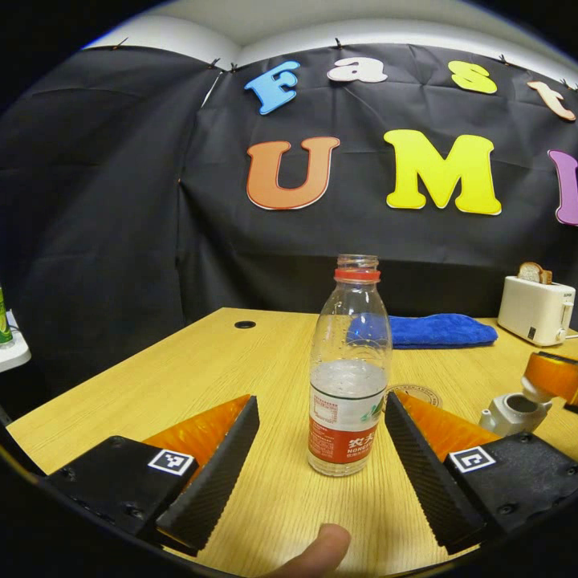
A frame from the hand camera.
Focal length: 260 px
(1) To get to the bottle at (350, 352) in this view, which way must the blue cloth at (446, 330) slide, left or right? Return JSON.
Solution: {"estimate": "left"}
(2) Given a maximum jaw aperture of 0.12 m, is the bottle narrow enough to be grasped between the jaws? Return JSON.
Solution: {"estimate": true}
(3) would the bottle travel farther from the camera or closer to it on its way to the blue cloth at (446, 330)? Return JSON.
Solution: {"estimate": "farther"}
